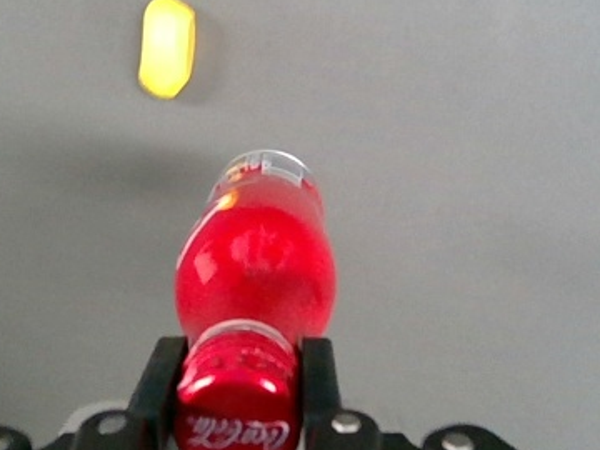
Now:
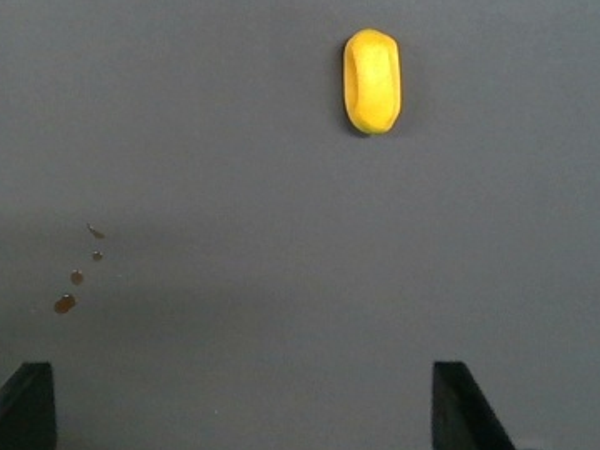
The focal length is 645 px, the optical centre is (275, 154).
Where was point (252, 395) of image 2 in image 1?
[21, 316]
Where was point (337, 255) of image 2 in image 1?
[117, 204]
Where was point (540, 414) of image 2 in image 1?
hidden
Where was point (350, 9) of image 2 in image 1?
out of view
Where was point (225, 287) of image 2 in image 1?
[9, 212]
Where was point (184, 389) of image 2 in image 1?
out of view
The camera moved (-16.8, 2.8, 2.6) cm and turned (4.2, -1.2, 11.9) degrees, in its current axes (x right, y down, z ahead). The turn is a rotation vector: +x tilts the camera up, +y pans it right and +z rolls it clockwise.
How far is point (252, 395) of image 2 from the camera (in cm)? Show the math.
In image 1: (21, 316)
Lens distortion: small
Without the rotation = (21, 316) rotated by (-4.2, 1.2, -11.9) degrees = (75, 414)
Shift in x = 75 - 252 = -177 px
Pixels from centre = 75 - 275 = -200 px
Depth = (focal length * move right - pixels from centre * move ahead) / shift = (645 * (-16.8) - (-200) * 2.6) / (-177) = (-10836 - (-520)) / (-177) = -10316 / (-177) = 58.3 cm
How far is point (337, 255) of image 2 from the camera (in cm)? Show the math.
In image 1: (117, 204)
Lens distortion: small
Without the rotation = (117, 204) rotated by (-4.2, 1.2, -11.9) degrees = (148, 282)
Shift in x = 148 - 337 = -189 px
Pixels from centre = 148 - 275 = -127 px
Depth = (focal length * move right - pixels from centre * move ahead) / shift = (645 * (-16.8) - (-127) * 2.6) / (-189) = (-10836 - (-330.2)) / (-189) = -10505.8 / (-189) = 55.6 cm
